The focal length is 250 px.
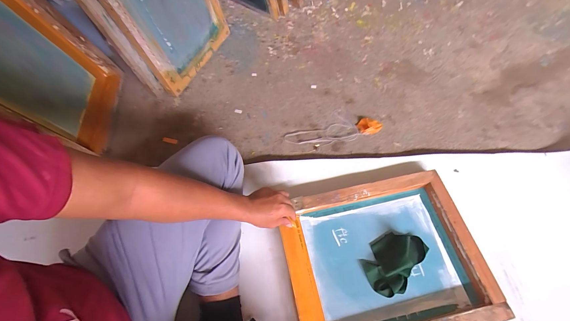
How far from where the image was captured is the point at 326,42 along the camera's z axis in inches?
38.98

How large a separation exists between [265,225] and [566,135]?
3.330 ft

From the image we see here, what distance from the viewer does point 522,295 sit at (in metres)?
0.610

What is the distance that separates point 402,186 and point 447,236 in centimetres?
16.5

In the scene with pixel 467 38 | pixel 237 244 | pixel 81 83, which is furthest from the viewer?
pixel 467 38

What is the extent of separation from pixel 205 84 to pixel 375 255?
0.758 m

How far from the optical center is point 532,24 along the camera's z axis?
1044mm

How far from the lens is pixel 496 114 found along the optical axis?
856mm

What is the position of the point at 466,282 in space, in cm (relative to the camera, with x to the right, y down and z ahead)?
(43.7, 29.5, 60.5)

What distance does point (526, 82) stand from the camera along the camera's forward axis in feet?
3.016

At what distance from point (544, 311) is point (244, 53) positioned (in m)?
1.141

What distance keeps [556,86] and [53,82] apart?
1.622 m

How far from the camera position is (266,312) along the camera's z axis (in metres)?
0.589

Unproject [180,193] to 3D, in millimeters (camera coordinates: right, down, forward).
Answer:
(-185, 58, 445)

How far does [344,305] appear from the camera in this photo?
58.8cm

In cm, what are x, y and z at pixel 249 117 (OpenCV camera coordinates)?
(-11.5, -14.2, 82.2)

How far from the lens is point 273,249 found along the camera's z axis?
0.643m

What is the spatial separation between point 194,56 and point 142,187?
60.3cm

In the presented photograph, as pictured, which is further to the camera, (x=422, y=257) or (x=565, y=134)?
(x=565, y=134)

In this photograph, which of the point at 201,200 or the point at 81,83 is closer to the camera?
the point at 201,200

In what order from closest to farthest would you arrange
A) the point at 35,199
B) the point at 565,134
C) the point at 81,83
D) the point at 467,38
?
the point at 35,199
the point at 81,83
the point at 565,134
the point at 467,38

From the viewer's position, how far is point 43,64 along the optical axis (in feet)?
2.130

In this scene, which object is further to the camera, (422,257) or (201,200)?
(422,257)
